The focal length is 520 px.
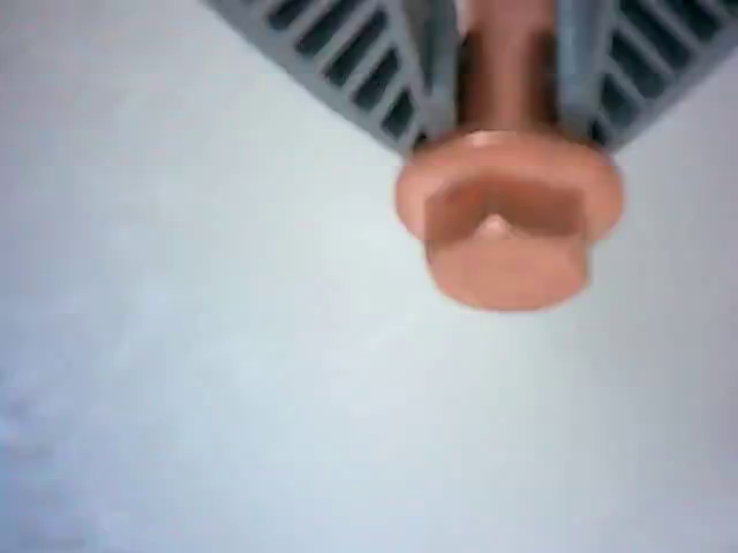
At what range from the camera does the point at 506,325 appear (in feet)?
0.513

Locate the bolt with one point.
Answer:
[504, 218]

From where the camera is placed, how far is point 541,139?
6.3cm

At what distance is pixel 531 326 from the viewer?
155mm

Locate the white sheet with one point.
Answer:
(173, 368)

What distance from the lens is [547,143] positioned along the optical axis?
0.063m

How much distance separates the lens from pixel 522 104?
0.065m

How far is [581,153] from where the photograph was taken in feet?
0.209
